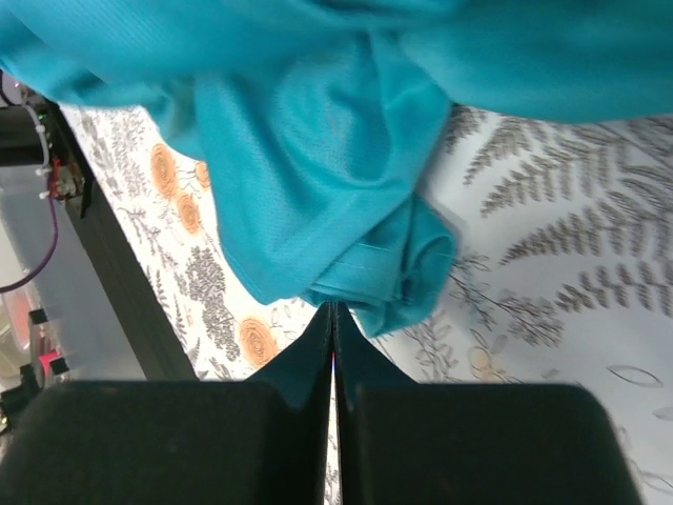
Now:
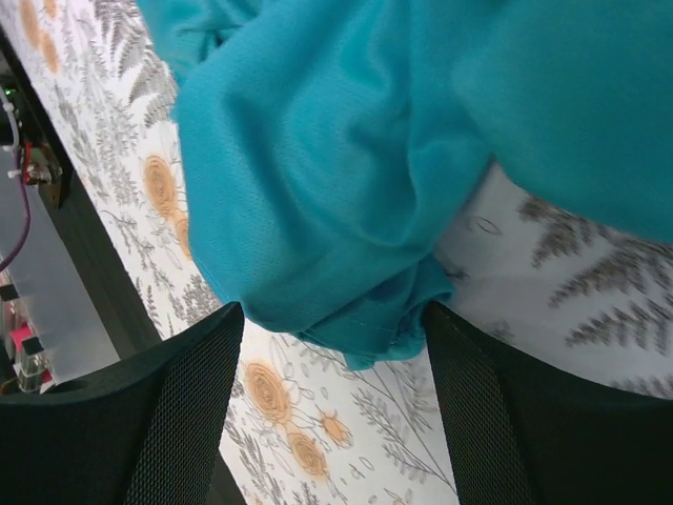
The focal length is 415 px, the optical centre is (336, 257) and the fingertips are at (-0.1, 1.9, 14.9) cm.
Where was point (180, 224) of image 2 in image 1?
[181, 201]
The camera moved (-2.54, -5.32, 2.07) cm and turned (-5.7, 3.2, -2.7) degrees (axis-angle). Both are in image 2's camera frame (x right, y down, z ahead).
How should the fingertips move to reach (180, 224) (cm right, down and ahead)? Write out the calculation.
Match in image 1: (181, 201)
Lens distortion: small
With the camera's turn undone = (181, 201) rotated by (5.7, -3.2, 2.7) degrees = (155, 148)
Shift in y = 148 − 224 = -76 px
Pixels from centre = 148 − 257 = -109 px
Depth = (focal length × move down − pixels from centre × move ahead) / shift = (415 × (-5.32) − (-109) × 2.07) / (-76) = (-2207.8 − (-225.63)) / (-76) = -1982.17 / (-76) = 26.1 cm
Right of the camera = (x − centre x) × depth / focal length = (180 − 336) × 26.1 / 415 = -9.8 cm
Down from the camera = (y − centre y) × depth / focal length = (224 − 257) × 26.1 / 415 = -2.1 cm
Offset = (right, down, depth) − fingertips = (-9.8, -2.1, 26.1) − (-0.1, 1.9, 14.9) = (-9.7, -4.0, 11.2) cm
Is that point where the fingertips would close? no
